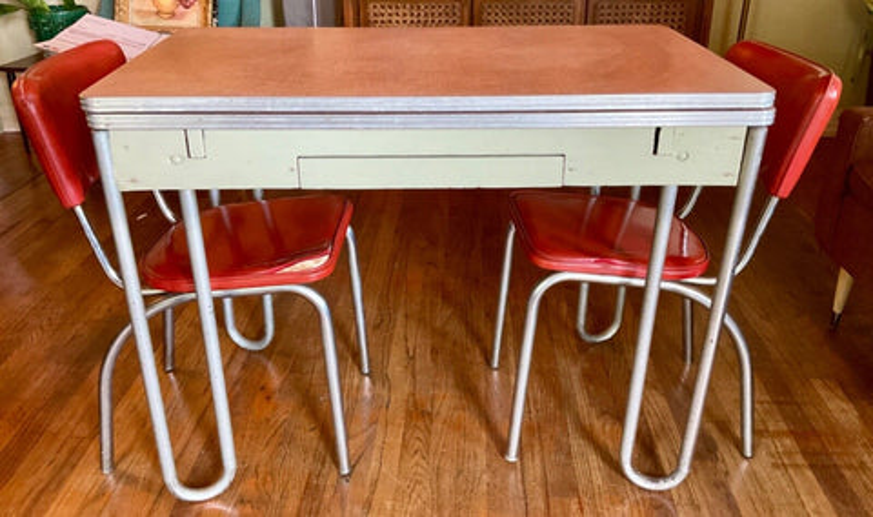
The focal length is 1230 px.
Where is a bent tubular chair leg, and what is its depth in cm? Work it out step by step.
Position in the image: (632, 284)
Edges: (522, 348), (752, 366)
Span in the image = √((752 − 522)² + (366 − 348)²) = 231 px
True span ≈ 43.7 cm
Depth = focal length × true span / span in the image = 1230 × 43.7 / 231 = 232.7 cm
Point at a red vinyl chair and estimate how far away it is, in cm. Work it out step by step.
Position in the image: (228, 230)
Edges: (17, 84), (366, 372)
Span in the image = √((366 − 17)² + (372 − 84)²) = 452 px
True span ≈ 79.0 cm
Depth = focal length × true span / span in the image = 1230 × 79.0 / 452 = 215.0 cm
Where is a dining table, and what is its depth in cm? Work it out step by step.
Position in the image: (426, 146)
Edges: (99, 152), (764, 141)
Span in the image = √((764 − 99)² + (152 − 141)²) = 665 px
True span ≈ 104.9 cm
Depth = focal length × true span / span in the image = 1230 × 104.9 / 665 = 194.0 cm
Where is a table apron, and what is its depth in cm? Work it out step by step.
Position in the image: (421, 159)
Edges: (115, 159), (742, 148)
Span in the image = √((742 − 115)² + (159 − 148)²) = 627 px
True span ≈ 98.9 cm
Depth = focal length × true span / span in the image = 1230 × 98.9 / 627 = 194.0 cm
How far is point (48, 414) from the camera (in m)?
2.511
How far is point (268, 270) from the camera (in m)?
2.127
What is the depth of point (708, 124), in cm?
191.3
